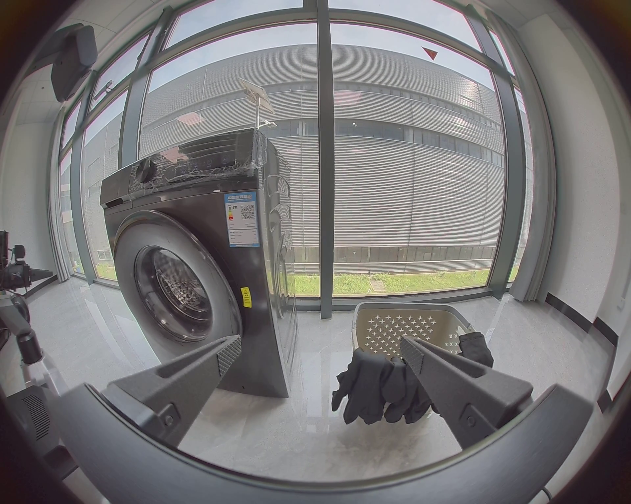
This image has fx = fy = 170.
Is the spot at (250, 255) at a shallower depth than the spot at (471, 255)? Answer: yes
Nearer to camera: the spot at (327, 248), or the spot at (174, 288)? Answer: It looks like the spot at (174, 288) is nearer.
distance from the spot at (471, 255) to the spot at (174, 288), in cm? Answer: Somewhere around 177.2 centimetres.
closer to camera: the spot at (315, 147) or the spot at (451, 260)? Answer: The spot at (315, 147) is nearer the lens.
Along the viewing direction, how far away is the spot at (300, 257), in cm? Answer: Looks like 103.9 centimetres.
